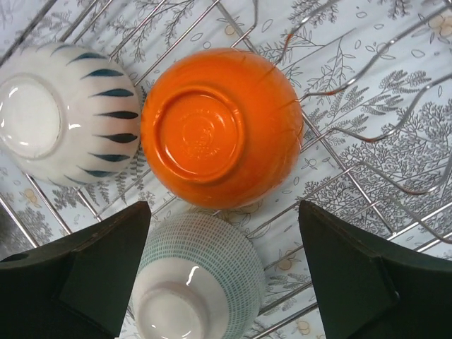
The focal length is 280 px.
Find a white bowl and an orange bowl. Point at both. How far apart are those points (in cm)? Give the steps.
White bowl: pixel (71, 112), depth: about 17.8 cm
Orange bowl: pixel (222, 120), depth: about 15.1 cm
Offset in the image plane: about 9.8 cm
Depth offset = 17.8 - 15.1 = 2.7 cm
Total distance = sqrt(offset in the image plane^2 + depth offset^2) = sqrt(9.8^2 + 2.7^2) = 10.2 cm
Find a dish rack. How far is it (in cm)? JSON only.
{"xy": [319, 138], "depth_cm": 22.0}
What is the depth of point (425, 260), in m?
0.073
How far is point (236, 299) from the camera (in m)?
0.186
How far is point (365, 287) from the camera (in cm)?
7.9
